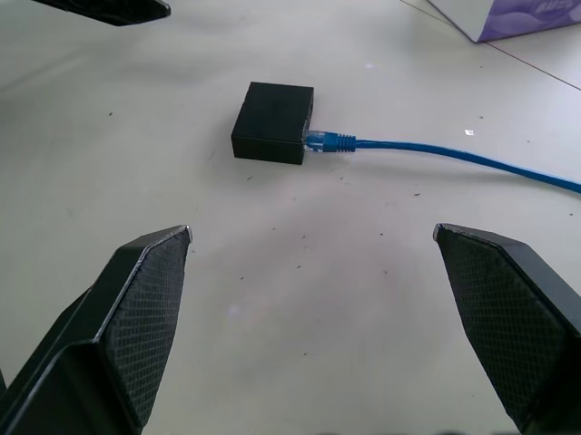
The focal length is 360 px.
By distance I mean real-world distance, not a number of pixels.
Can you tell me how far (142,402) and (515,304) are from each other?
0.241 feet

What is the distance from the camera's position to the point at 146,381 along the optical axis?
0.226 feet

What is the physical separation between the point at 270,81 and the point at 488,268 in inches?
8.28

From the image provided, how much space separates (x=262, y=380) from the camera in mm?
130

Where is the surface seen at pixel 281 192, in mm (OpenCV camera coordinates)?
(-2, -13, 194)

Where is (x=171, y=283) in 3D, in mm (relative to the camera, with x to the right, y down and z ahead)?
(-27, 16, 85)

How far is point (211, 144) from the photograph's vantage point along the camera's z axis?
0.714 feet

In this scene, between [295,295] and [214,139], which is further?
[214,139]

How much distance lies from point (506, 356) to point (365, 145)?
15.9 cm

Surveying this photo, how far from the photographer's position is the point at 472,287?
3.29 inches

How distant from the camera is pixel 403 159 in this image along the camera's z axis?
203mm

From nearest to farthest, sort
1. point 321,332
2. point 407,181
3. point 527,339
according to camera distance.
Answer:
point 527,339 < point 321,332 < point 407,181

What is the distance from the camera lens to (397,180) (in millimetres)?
194

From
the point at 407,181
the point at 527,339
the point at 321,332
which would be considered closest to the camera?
the point at 527,339

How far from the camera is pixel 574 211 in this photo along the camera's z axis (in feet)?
0.59

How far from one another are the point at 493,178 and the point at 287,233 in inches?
4.65

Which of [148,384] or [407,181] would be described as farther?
[407,181]

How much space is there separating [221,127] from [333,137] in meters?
0.07

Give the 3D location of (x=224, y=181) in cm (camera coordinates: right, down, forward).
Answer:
(-3.4, -2.0, 20.0)

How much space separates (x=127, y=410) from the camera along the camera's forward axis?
6.3 centimetres

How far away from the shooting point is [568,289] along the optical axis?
63mm

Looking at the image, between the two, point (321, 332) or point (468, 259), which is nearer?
point (468, 259)

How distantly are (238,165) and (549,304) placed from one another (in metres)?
0.17
